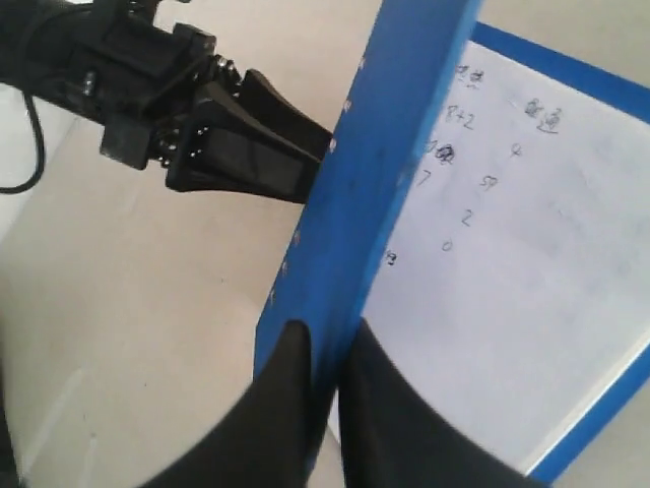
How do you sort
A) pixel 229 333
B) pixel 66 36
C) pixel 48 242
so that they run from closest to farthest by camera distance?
1. pixel 66 36
2. pixel 229 333
3. pixel 48 242

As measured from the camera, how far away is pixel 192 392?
323 mm

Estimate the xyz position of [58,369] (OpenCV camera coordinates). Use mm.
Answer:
(-231, 129, 440)

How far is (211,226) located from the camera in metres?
0.393

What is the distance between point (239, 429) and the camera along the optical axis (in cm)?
7.6

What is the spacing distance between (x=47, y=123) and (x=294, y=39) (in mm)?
417

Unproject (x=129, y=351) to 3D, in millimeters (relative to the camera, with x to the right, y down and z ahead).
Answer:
(-149, 100, 386)

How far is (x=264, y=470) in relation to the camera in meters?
0.064

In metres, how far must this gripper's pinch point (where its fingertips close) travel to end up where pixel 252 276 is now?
0.222

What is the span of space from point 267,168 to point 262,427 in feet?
0.596

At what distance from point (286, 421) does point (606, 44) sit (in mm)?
258

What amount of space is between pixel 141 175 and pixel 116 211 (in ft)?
0.145

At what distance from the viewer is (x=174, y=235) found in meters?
0.420

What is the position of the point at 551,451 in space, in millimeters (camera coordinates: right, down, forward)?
(77, 78, 171)

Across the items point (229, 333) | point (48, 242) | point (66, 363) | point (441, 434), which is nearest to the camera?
point (441, 434)

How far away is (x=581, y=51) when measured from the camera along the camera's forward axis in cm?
26.0

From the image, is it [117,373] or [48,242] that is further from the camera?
[48,242]

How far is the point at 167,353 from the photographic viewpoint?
0.357 meters

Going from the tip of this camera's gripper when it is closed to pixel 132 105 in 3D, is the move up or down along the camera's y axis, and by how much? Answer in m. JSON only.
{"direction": "up", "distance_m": 0.087}

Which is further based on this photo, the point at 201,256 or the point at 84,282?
the point at 84,282

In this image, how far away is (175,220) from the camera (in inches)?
16.90

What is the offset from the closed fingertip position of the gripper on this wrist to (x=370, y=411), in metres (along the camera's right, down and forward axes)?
(0.008, -0.002, -0.041)

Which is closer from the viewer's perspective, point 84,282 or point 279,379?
point 279,379

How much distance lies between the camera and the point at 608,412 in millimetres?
171

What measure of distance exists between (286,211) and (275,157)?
0.103 metres

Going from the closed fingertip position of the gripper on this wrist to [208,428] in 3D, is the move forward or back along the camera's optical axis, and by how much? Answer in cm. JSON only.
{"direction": "forward", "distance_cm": 18.0}

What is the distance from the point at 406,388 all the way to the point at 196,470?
0.038 m
